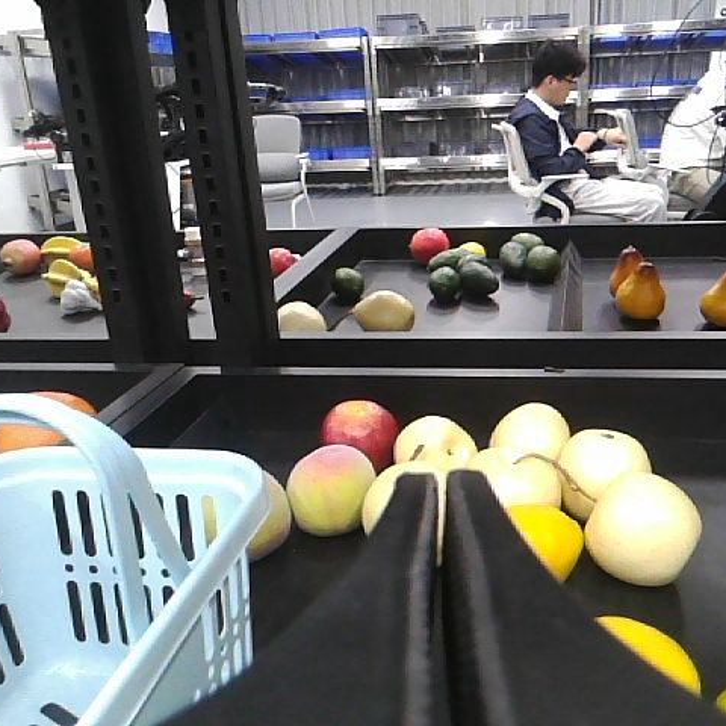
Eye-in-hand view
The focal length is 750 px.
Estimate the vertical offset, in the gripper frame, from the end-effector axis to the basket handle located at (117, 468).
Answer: Move the gripper 8.0 cm down.
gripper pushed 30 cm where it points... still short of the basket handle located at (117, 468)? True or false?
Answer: false
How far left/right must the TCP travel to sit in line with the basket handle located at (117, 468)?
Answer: Approximately 12.2 cm to the left.
